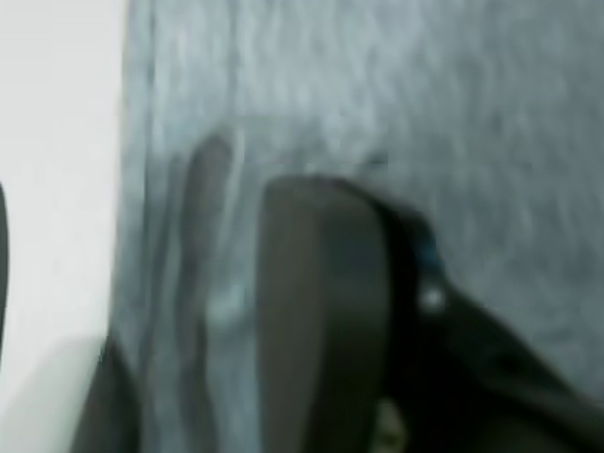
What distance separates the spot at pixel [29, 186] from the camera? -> around 16.8 centimetres
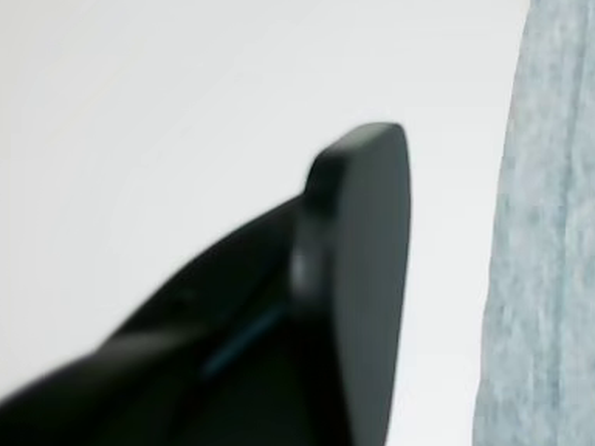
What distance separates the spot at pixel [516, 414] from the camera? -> around 23.9 centimetres
